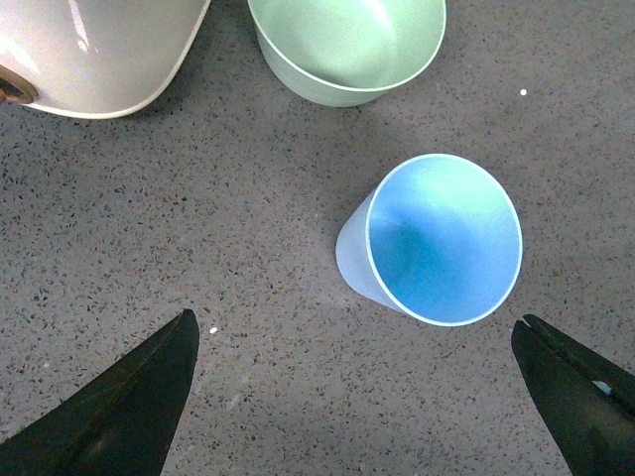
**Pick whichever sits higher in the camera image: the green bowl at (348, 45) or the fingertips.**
the green bowl at (348, 45)

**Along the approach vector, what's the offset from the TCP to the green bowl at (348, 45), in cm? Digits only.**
22.2

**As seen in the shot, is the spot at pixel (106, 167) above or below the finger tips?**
above

